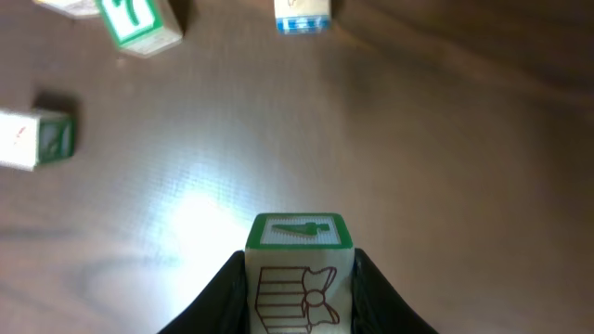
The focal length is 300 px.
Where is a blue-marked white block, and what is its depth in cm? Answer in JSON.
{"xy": [300, 17], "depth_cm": 16.2}
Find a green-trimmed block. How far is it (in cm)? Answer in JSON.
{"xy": [38, 130], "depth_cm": 17.8}
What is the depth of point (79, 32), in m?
0.193
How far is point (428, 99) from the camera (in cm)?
19.9
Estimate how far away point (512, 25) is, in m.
0.189
